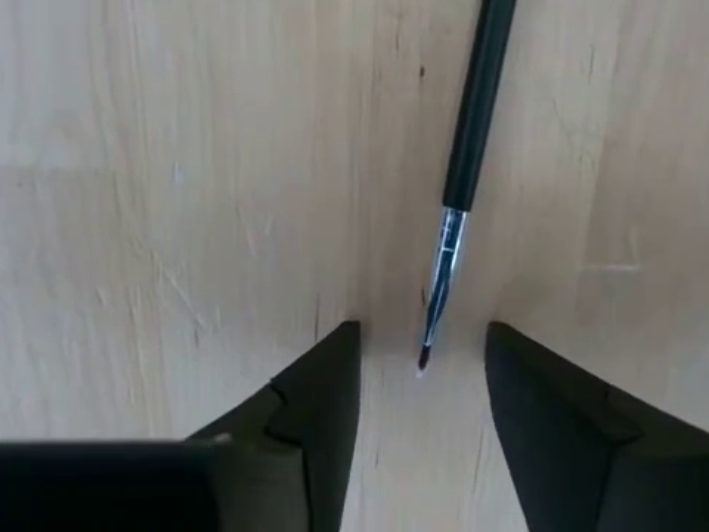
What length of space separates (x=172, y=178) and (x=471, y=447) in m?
0.080

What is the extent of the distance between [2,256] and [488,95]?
9.4 centimetres

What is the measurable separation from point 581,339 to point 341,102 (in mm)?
63

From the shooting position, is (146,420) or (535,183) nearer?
(535,183)

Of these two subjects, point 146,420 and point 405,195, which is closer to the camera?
point 405,195

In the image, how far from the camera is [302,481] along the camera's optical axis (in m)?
0.063

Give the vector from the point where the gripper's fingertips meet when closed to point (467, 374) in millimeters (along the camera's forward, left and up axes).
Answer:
(-13, -6, -4)

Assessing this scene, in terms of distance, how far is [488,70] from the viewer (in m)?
0.075

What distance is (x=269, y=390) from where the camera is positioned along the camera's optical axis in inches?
2.87

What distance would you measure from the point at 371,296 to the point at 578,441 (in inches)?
1.67

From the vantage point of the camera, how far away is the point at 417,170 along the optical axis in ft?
0.270

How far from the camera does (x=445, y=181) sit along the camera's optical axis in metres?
0.082

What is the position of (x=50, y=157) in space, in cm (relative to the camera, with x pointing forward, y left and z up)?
(8.7, 5.3, 1.9)

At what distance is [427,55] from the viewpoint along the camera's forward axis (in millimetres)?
76

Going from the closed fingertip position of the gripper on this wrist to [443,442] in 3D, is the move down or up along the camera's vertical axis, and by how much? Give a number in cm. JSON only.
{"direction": "down", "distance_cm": 2.0}

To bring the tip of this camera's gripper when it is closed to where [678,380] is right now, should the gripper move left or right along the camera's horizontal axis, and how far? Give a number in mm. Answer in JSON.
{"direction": "right", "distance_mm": 48}

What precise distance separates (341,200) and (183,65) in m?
0.034

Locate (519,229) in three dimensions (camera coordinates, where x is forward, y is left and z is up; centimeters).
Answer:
(8.4, -3.0, 0.7)

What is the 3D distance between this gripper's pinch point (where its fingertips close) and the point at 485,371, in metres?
0.016

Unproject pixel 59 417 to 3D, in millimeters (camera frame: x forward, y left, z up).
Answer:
(107, 63, -33)

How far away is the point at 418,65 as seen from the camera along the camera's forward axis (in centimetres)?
7.7

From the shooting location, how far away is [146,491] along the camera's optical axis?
3.5 centimetres

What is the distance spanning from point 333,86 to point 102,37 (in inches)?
1.50

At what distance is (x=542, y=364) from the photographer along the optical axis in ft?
0.261

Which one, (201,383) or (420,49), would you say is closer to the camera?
(420,49)
